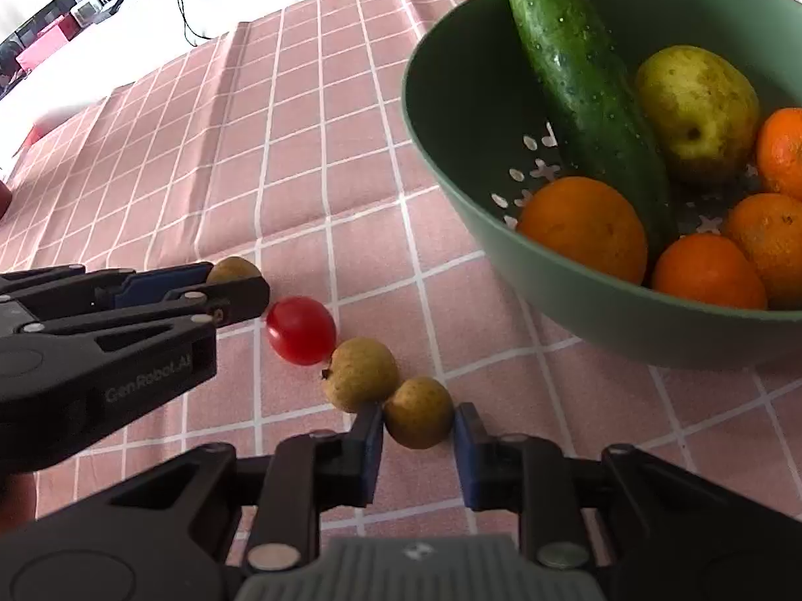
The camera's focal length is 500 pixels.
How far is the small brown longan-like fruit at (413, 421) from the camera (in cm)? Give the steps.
Real size ≈ 2.1 cm
Opposite edges: (397, 441), (444, 387)
Size in pixels = sqrt((444 - 397)^2 + (441 - 387)^2) = 72 px
Distance = focal length * real size / size in pixels = 500 * 2.1 / 72 = 14.6 cm
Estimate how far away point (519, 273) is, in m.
0.120
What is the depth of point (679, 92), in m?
0.156
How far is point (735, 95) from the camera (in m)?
0.149
